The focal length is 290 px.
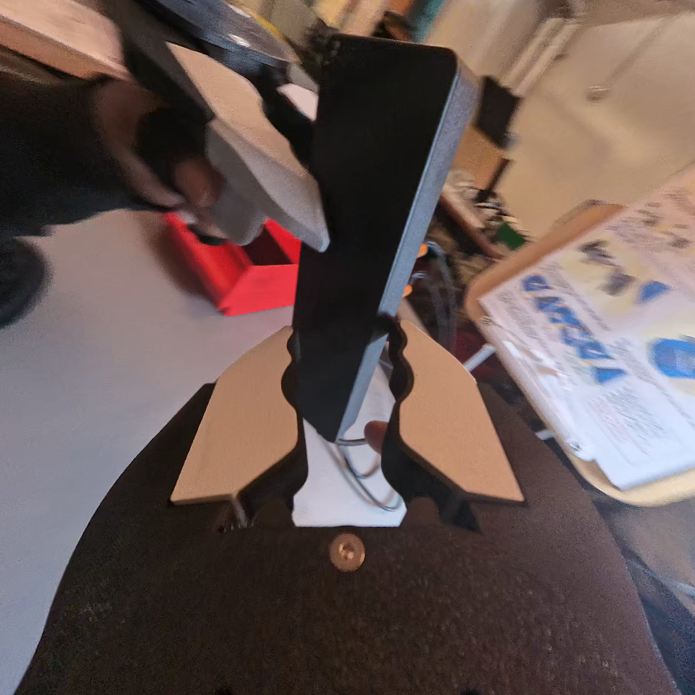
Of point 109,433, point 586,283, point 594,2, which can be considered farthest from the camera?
point 594,2

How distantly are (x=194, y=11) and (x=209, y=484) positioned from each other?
0.609ft

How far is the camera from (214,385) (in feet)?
0.301

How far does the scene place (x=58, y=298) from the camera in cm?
29.1

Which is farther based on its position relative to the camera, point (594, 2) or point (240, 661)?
point (594, 2)

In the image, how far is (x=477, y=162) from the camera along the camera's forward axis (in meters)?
1.815

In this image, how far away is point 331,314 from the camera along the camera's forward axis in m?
0.131

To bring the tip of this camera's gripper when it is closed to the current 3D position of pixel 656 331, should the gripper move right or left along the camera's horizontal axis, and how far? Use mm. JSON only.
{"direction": "right", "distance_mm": 366}

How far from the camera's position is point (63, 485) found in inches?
8.60

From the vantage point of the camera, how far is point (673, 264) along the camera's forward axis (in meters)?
0.350

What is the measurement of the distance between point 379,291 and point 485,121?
7.130 ft

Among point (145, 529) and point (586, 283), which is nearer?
point (145, 529)

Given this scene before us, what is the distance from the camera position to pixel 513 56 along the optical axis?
3999 mm

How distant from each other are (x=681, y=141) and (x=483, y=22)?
2.907m

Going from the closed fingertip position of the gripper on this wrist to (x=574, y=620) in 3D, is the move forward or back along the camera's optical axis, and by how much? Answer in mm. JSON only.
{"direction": "back", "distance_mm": 102}

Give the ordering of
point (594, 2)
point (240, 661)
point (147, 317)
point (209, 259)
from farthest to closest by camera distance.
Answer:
point (594, 2) > point (209, 259) > point (147, 317) > point (240, 661)

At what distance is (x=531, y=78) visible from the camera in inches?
150.97

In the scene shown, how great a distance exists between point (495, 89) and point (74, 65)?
186.7 cm

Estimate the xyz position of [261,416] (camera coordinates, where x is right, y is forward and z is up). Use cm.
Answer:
(-2.4, 8.1, -1.9)

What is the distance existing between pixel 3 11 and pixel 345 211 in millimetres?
719

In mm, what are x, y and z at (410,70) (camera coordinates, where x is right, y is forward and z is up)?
(18, 83, 79)

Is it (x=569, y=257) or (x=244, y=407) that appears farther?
(x=569, y=257)

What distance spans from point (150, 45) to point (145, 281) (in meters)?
0.306

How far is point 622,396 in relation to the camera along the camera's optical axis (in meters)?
0.348

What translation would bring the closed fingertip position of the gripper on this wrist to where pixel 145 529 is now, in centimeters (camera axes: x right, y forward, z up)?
(-3.8, -8.8, -4.3)

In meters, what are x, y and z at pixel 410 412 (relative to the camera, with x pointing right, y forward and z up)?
(0.018, 0.082, -0.018)

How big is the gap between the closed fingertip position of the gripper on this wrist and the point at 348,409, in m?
0.042
